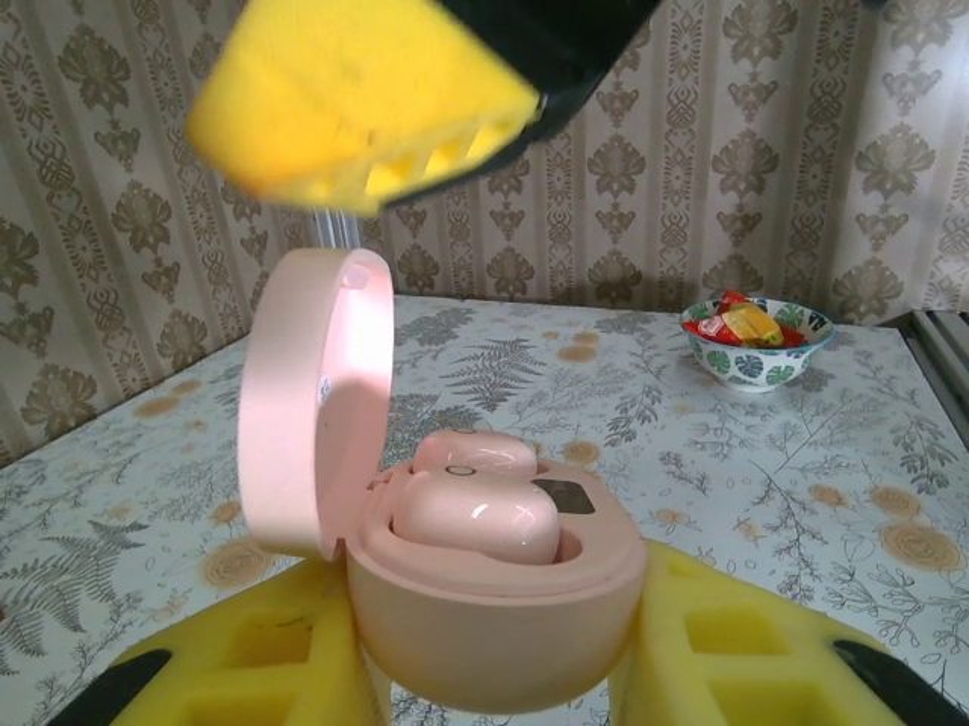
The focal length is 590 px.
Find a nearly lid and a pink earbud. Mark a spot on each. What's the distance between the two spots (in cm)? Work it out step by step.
Nearly lid: at (314, 400), depth ≈ 5.7 cm
Pink earbud: at (456, 507), depth ≈ 6.9 cm
Gap in the image plane ≈ 1.9 cm
Depth gap = 6.9 − 5.7 = 1.2 cm
Total distance = √(gap in the image plane² + depth gap²) = √(1.9² + 1.2²) = 2.2 cm
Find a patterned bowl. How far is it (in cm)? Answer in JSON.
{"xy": [745, 369], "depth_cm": 47.5}
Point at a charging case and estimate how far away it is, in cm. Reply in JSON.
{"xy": [479, 634], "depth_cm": 6.0}
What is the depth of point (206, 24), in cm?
63.8
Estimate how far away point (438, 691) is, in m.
0.06
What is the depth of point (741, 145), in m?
0.63
